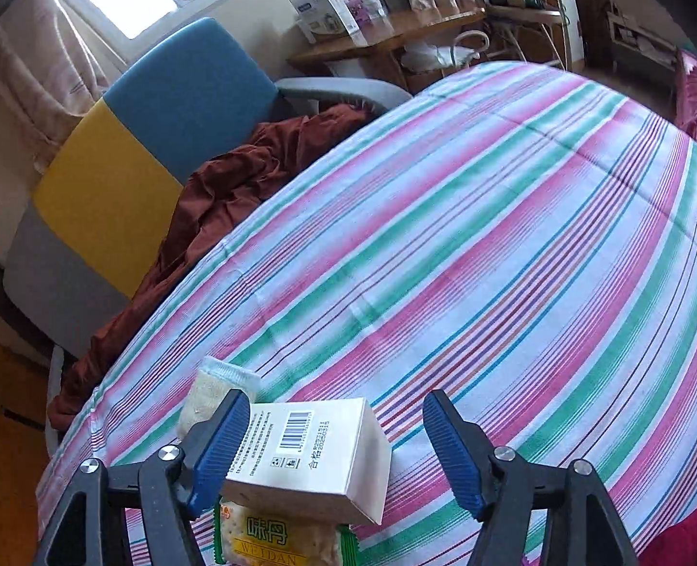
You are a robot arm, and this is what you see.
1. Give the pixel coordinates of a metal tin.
No metal tin in this image
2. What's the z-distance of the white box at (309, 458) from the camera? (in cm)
Roughly 11.0cm
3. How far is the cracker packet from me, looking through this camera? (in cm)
Roughly 11.8cm
